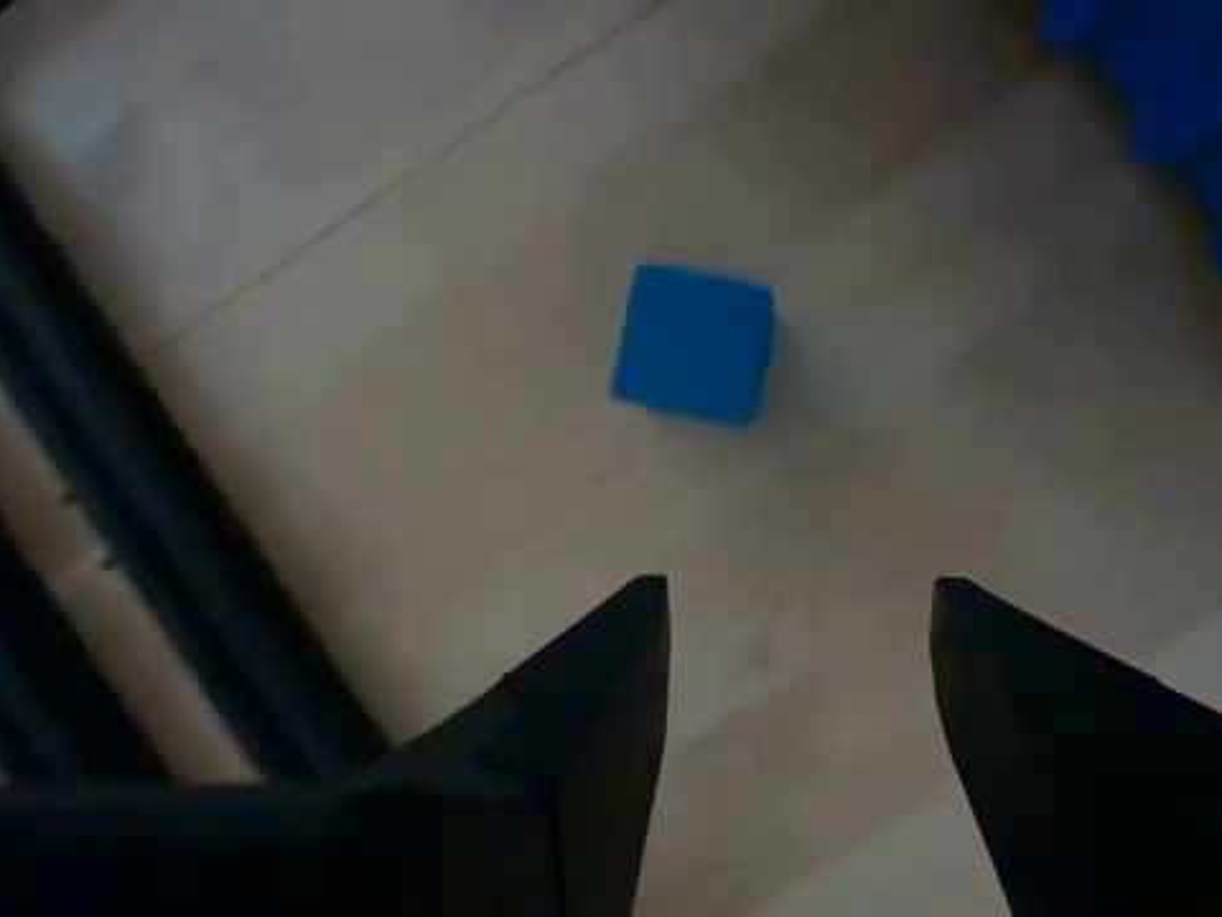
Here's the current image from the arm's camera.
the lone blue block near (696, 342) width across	1 inch
